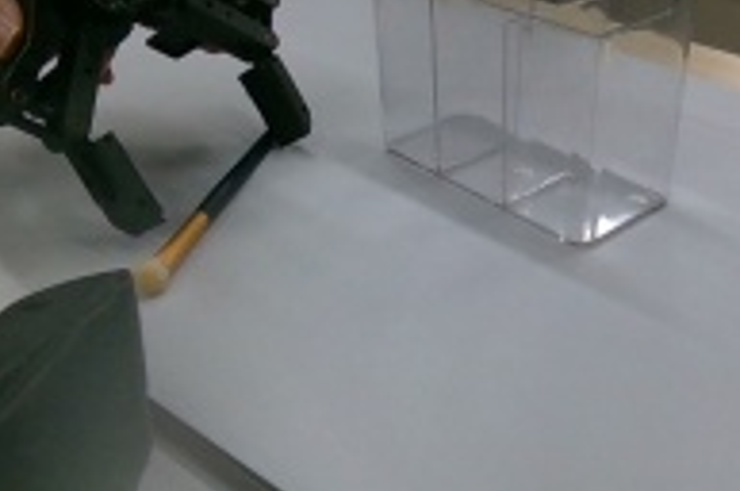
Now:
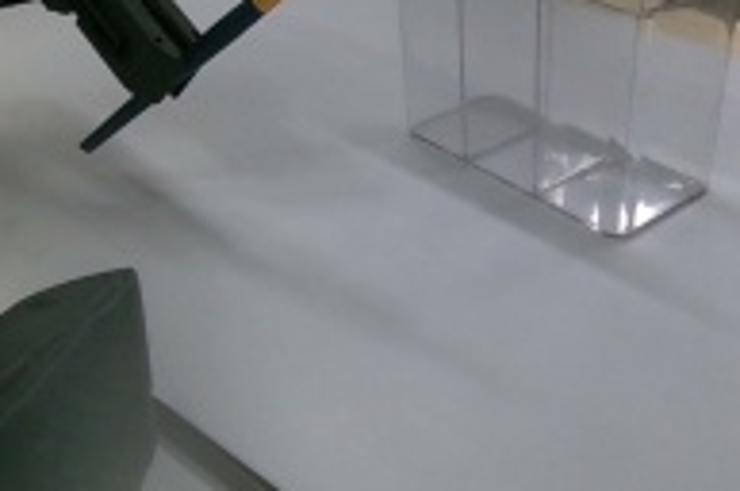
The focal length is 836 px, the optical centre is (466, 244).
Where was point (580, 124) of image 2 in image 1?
[546, 140]
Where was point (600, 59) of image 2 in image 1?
[563, 78]
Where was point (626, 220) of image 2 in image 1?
[590, 230]
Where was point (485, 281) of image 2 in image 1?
[456, 286]
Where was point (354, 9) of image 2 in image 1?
[335, 32]
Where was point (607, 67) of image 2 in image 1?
[570, 85]
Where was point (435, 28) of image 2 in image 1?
[410, 49]
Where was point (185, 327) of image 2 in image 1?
[171, 329]
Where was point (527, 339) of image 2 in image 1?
[495, 339]
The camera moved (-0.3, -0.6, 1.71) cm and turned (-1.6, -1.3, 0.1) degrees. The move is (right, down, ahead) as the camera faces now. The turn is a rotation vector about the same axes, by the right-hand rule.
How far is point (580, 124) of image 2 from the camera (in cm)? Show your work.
In image 1: (546, 140)
Lens distortion: small
With the camera's turn undone = (546, 140) rotated by (1.6, 1.3, -0.1) degrees = (565, 116)
Disparity in x = 565 - 580 = -15 px
Pixels from centre = 565 - 466 = 99 px
Depth = (focal length × move right - pixels from centre × move ahead) / disparity = (836 × (-0.3) - 99 × 1.71) / (-15) = (-250.8 - 169.29) / (-15) = -420.09 / (-15) = 28.0 cm
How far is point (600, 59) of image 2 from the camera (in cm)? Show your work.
In image 1: (563, 78)
Lens distortion: small
With the camera's turn undone = (563, 78) rotated by (1.6, 1.3, -0.1) degrees = (583, 53)
Disparity in x = 583 - 600 = -17 px
Pixels from centre = 583 - 466 = 117 px
Depth = (focal length × move right - pixels from centre × move ahead) / disparity = (836 × (-0.3) - 117 × 1.71) / (-17) = (-250.8 - 200.07) / (-17) = -450.87 / (-17) = 26.5 cm
